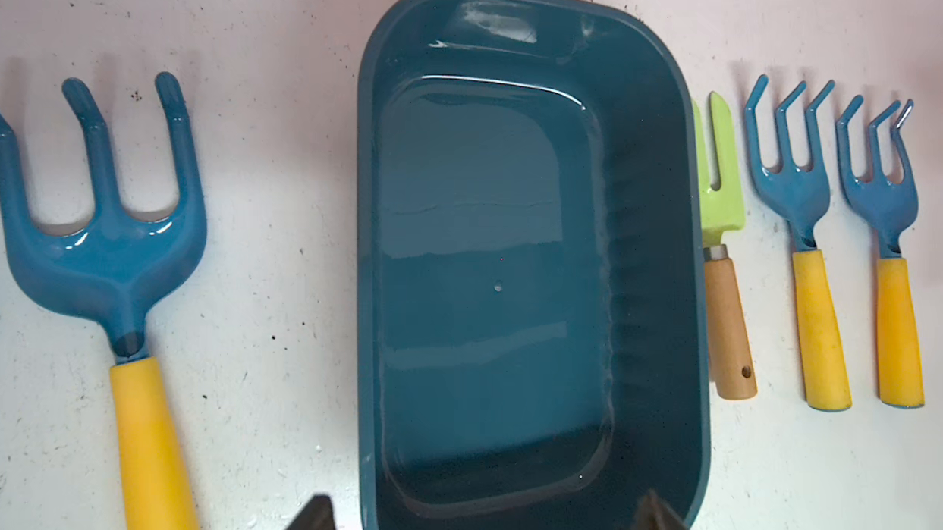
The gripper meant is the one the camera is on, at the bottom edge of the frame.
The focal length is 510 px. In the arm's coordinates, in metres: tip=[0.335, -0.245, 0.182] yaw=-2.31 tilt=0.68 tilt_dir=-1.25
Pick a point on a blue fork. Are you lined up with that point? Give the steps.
Blue fork: at (885, 200)
Spot straight below the gripper: (356, 388)
Gap right in the picture ~ 0.392 m
Gap up in the picture ~ 0.109 m
Picture right, in the arm's axes = (cos(yaw), sin(yaw)) = (cos(-2.31), sin(-2.31)) = (-0.674, -0.739)
Picture up, in the arm's axes = (-sin(yaw), cos(yaw)) = (0.739, -0.674)
Move = gap right * picture right + gap up * picture up = 0.392 * (-0.674, -0.739) + 0.109 * (0.739, -0.674) = (-0.184, -0.363) m
Goal = tip + move = (0.335, -0.245) + (-0.184, -0.363) = (0.151, -0.608) m
Distance to move = sqrt((-0.184)**2 + (-0.363)**2) = 0.407 m
Lined up (within 0.02 m)? 0.407 >= 0.02, so no
